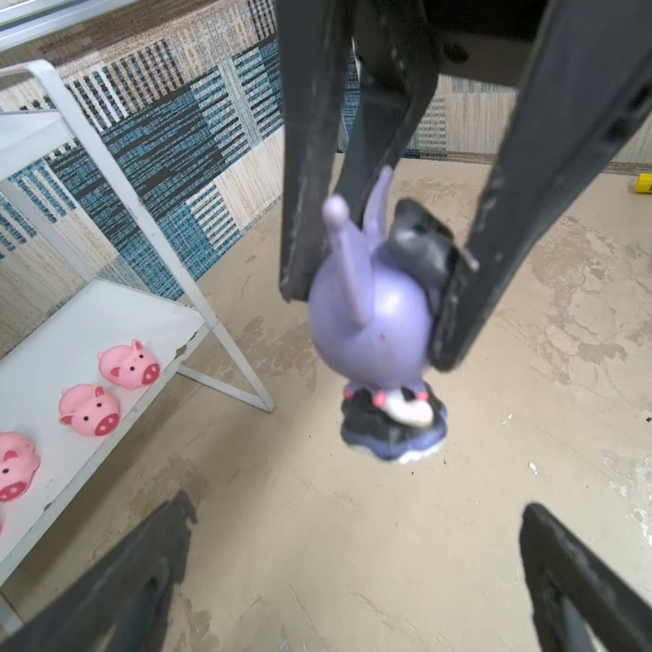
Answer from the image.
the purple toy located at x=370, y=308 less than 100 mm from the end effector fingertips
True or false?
True.
